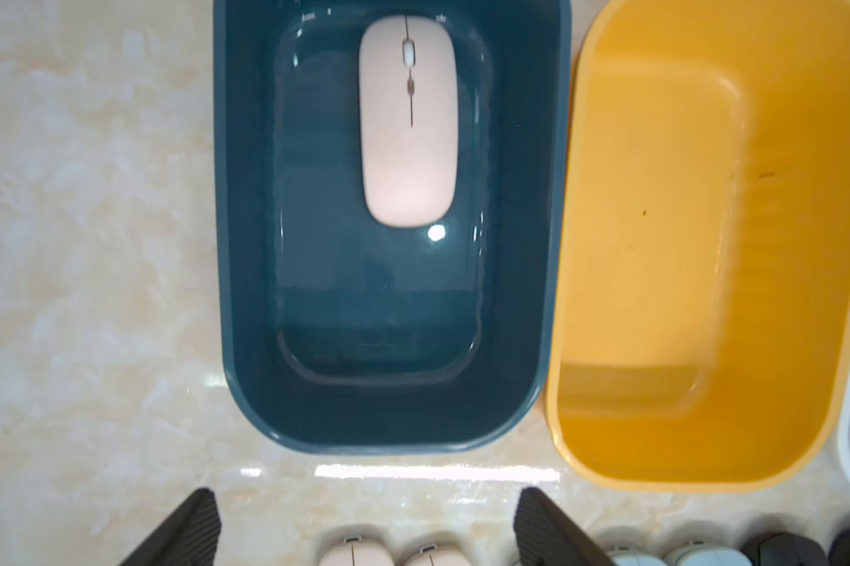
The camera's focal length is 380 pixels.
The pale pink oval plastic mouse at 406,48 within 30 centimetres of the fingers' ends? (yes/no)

yes

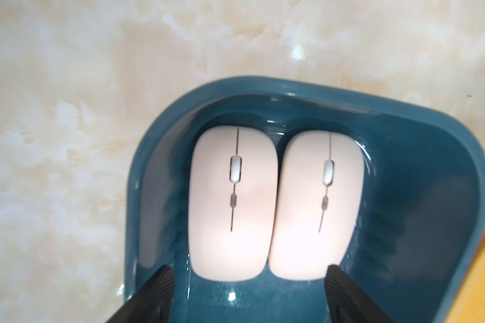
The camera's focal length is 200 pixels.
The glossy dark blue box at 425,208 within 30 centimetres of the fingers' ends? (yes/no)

yes

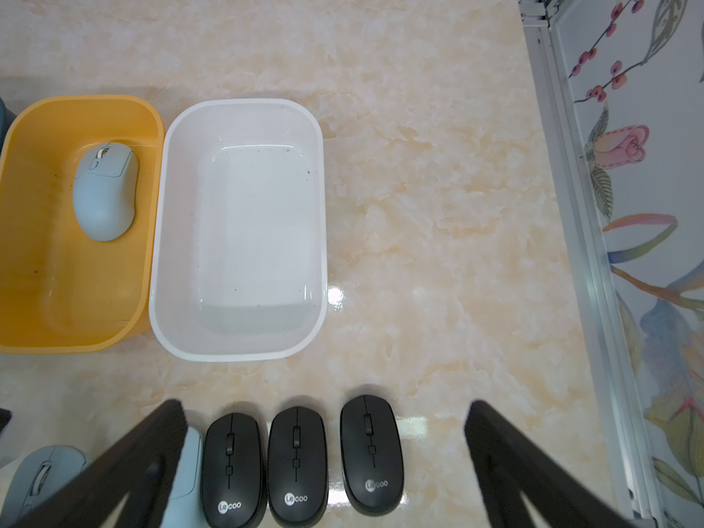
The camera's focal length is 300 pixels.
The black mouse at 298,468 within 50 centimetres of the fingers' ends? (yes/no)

yes

